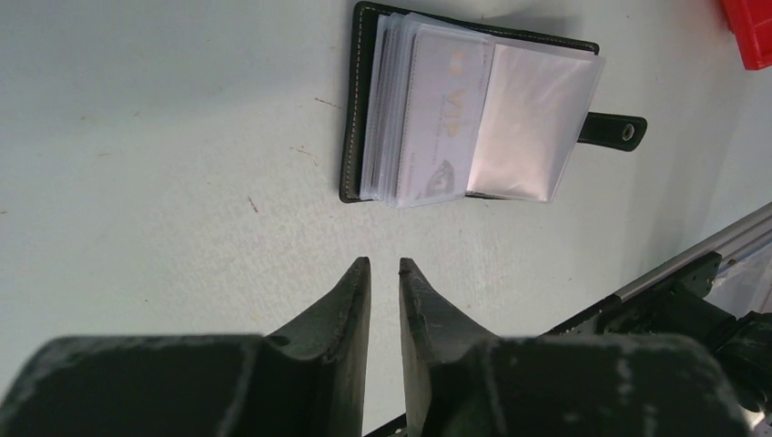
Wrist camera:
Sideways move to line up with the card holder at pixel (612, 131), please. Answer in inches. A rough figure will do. Roughly 6 inches to the right.
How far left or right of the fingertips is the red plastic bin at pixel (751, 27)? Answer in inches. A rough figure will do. My estimate is 10 inches to the right.
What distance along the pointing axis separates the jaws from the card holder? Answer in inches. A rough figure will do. The card holder is 5 inches ahead.
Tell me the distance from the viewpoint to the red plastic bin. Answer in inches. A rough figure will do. About 11 inches.
